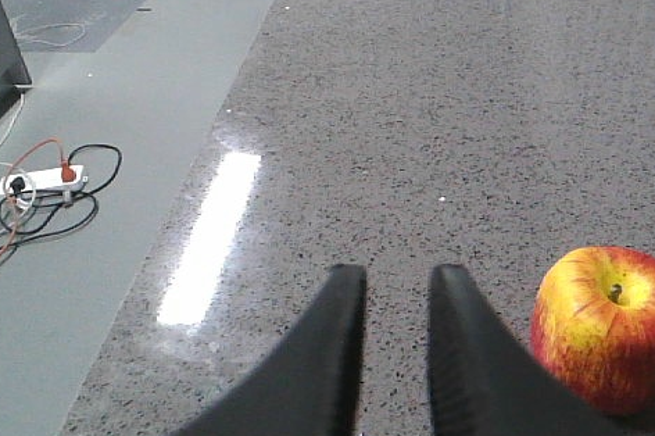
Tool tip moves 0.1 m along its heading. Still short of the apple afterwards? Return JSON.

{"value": true}

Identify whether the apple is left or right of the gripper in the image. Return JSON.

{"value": "right"}

